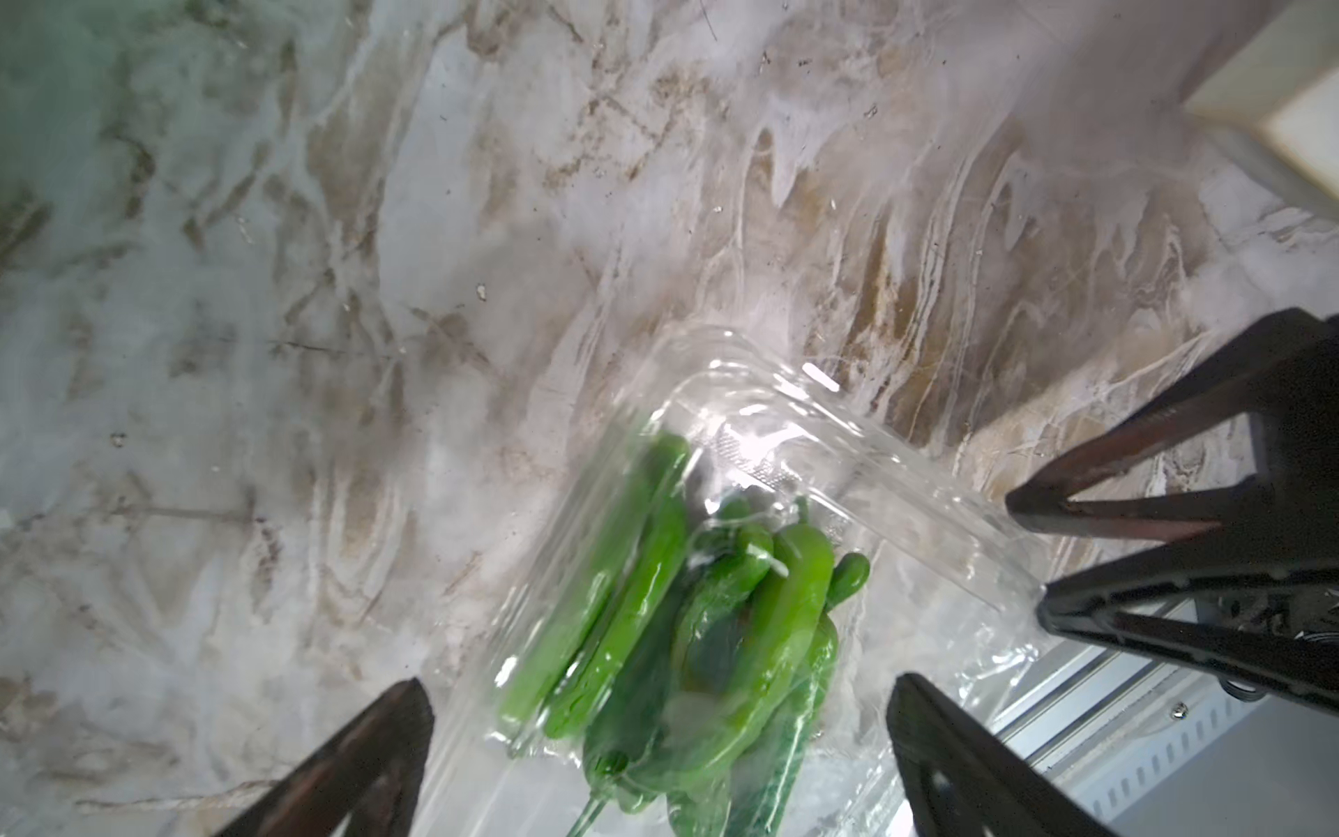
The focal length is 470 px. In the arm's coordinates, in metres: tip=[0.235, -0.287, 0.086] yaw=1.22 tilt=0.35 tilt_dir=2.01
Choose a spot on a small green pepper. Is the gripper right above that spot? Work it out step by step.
Small green pepper: pixel (657, 472)
Going straight down, the gripper lands at: (613, 547)
Gap right in the picture ≈ 0.016 m
Gap up in the picture ≈ 0.023 m
Picture right, in the arm's axes = (cos(yaw), sin(yaw)) = (cos(1.22), sin(1.22)) = (0.344, 0.939)
Picture up, in the arm's axes = (-sin(yaw), cos(yaw)) = (-0.939, 0.344)
Move = gap right * picture right + gap up * picture up = 0.016 * (0.344, 0.939) + 0.023 * (-0.939, 0.344) = (-0.016, 0.023) m
New position = tip + move = (0.235, -0.287) + (-0.016, 0.023) = (0.219, -0.264) m
Distance to move = sqrt((-0.016)^2 + 0.023^2) = 0.028 m
Lined up (within 0.02 m)? 0.028 >= 0.02, so no
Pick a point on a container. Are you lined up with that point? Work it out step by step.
Container: pixel (936, 617)
Going straight down, the gripper lands at: (613, 547)
Gap right in the picture ≈ 0.144 m
Gap up in the picture ≈ -0.051 m
Picture right, in the arm's axes = (cos(yaw), sin(yaw)) = (cos(1.22), sin(1.22)) = (0.344, 0.939)
Picture up, in the arm's axes = (-sin(yaw), cos(yaw)) = (-0.939, 0.344)
Move = gap right * picture right + gap up * picture up = 0.144 * (0.344, 0.939) + (-0.051) * (-0.939, 0.344) = (0.097, 0.118) m
New position = tip + move = (0.235, -0.287) + (0.097, 0.118) = (0.332, -0.169) m
Distance to move = sqrt(0.097^2 + 0.118^2) = 0.153 m
Lined up (within 0.02 m)? 0.153 >= 0.02, so no
